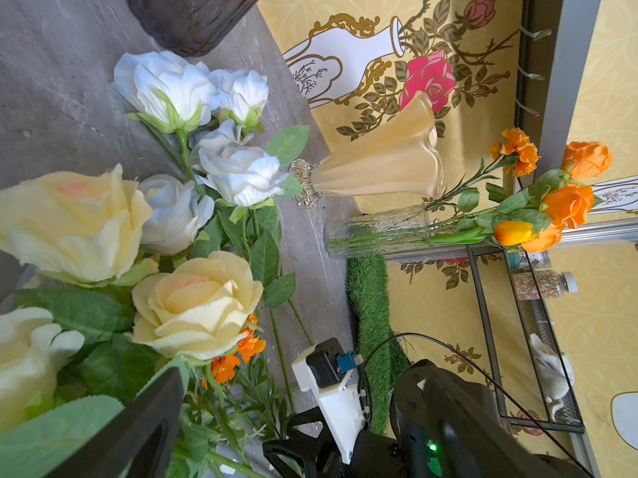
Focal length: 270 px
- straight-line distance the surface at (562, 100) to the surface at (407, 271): 26 in
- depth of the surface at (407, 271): 39 in
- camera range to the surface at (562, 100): 16 in
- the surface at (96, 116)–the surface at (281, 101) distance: 13 in
